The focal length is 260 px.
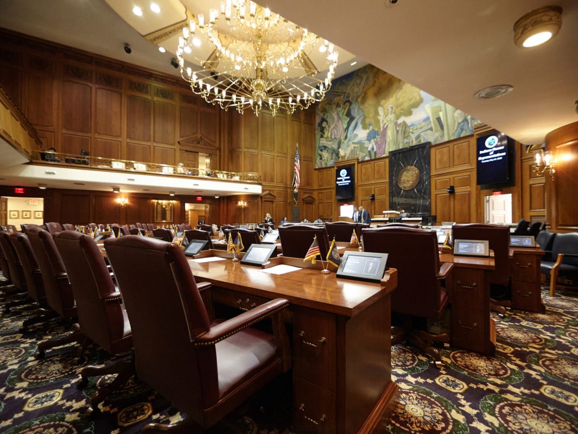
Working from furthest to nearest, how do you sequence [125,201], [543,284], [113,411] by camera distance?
[125,201] > [543,284] > [113,411]

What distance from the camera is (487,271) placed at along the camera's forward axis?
2.24 m

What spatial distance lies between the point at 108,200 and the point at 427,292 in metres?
14.0

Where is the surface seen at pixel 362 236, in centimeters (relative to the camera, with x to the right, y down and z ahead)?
(64, 17, 228)

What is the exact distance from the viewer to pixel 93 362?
2272 mm

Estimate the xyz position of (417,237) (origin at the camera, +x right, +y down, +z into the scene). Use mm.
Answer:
(999, 160, 2045)

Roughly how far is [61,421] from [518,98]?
18.4ft

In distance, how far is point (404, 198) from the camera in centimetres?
1212

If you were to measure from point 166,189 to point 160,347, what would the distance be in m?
12.3

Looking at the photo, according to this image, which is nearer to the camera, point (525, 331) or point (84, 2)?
point (525, 331)

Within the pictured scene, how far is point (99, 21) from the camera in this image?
10267 mm

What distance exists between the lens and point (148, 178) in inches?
424

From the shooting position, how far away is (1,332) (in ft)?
9.60

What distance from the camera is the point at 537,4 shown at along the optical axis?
1983 millimetres

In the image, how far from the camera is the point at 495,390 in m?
1.86

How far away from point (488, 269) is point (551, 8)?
2.07m

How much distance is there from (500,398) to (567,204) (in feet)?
15.0

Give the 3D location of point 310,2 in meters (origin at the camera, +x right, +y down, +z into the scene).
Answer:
(0.16, -1.60, 1.97)

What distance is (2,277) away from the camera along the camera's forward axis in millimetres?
5720

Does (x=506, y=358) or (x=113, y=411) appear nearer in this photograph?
(x=113, y=411)

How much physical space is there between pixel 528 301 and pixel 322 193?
13195 mm

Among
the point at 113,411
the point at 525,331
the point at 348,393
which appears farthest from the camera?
the point at 525,331
